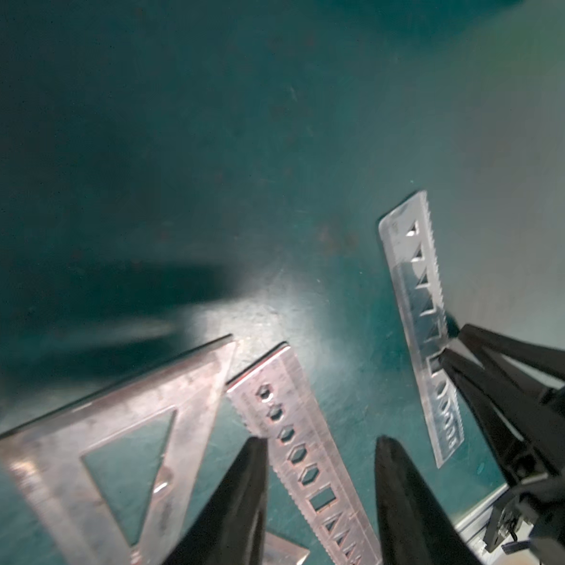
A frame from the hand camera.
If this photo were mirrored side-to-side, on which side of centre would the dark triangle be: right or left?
Right.
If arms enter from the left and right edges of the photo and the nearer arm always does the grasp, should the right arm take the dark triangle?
No.
